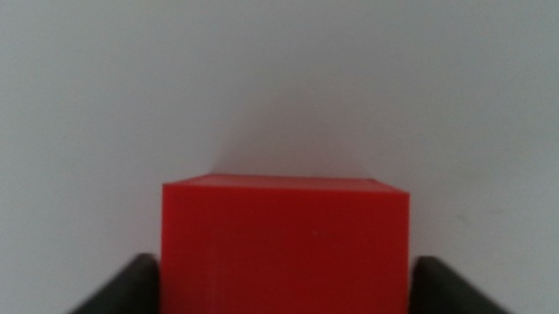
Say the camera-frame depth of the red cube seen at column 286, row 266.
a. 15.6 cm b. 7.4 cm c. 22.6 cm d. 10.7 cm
d

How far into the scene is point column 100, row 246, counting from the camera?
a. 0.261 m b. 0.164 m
b

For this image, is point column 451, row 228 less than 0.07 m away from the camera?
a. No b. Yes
a

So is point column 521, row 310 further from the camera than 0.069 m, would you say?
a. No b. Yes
b

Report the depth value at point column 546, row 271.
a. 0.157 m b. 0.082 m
a

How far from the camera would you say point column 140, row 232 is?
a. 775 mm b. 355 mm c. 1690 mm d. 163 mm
d

